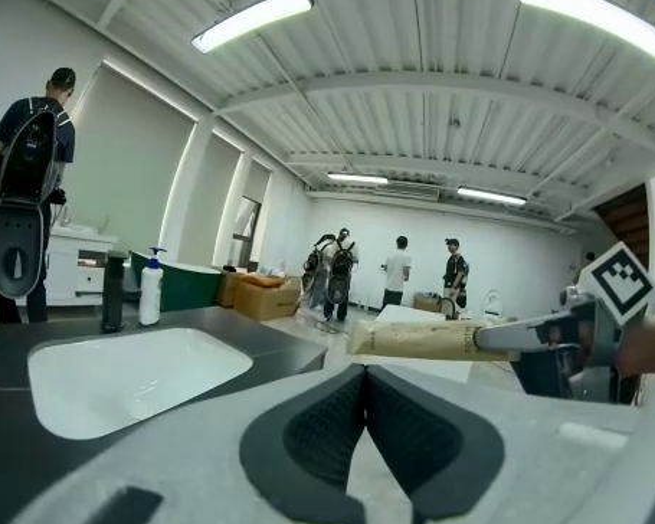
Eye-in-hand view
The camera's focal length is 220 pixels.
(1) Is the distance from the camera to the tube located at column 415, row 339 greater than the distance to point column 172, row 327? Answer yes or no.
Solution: no
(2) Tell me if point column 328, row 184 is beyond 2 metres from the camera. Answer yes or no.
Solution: yes
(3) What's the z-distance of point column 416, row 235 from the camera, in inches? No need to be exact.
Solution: 174 inches
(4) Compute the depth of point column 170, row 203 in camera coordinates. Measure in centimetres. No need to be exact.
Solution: 277 centimetres
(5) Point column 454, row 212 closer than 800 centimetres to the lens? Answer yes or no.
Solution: yes
